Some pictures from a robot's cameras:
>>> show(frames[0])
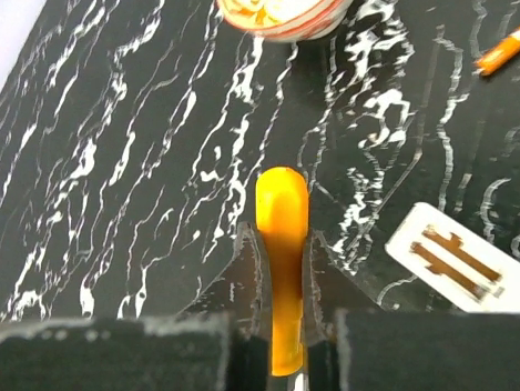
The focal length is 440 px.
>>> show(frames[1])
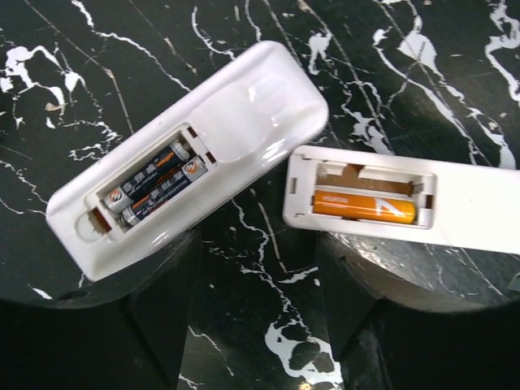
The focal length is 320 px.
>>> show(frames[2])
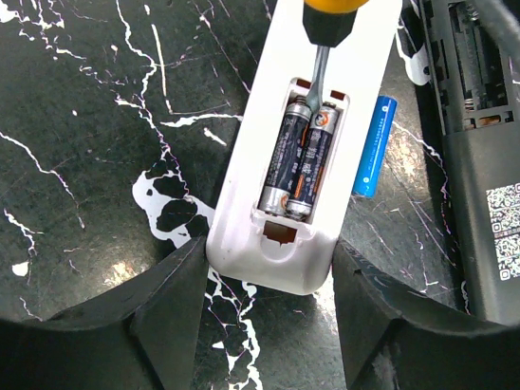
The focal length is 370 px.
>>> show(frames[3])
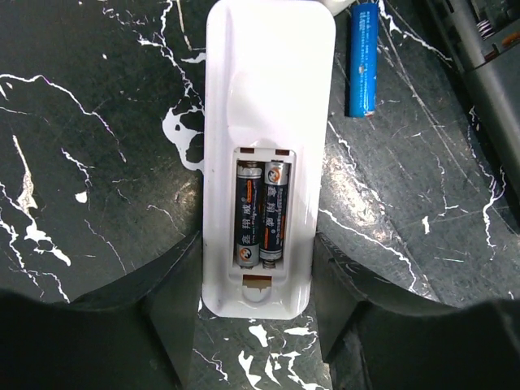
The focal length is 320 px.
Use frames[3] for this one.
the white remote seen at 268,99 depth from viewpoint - 0.117 m
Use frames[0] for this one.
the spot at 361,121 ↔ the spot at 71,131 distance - 0.326 m
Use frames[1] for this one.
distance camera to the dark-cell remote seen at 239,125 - 0.137 m
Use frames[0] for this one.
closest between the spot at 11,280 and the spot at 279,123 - the spot at 279,123
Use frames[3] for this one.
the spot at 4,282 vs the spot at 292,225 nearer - the spot at 292,225
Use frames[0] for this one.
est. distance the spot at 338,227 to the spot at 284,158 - 0.071 m
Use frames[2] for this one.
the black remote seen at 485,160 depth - 0.155 m
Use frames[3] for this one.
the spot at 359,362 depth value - 0.076 m
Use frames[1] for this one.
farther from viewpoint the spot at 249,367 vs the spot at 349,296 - the spot at 249,367
